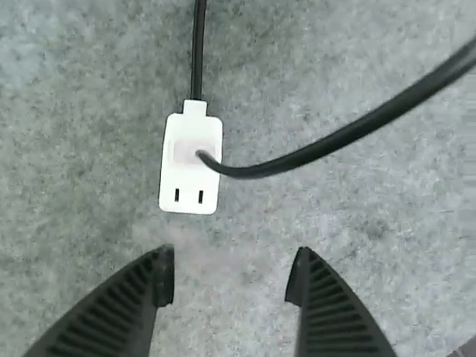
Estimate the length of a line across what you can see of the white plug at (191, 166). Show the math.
Real span ≈ 5.7 cm
Endpoints: (187, 212), (197, 100)
Apparent span = √((197 - 187)² + (212 - 100)²) = 112 px
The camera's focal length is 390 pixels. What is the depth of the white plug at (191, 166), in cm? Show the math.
Distance = focal length · real span / apparent span = 390 · 5.7 / 112 = 19.8 cm
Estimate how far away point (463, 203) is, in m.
0.23
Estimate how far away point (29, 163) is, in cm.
20.9
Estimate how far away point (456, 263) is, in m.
0.24
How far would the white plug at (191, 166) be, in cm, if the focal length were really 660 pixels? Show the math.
Distance = focal length · real span / apparent span = 660 · 5.7 / 112 = 33.6 cm
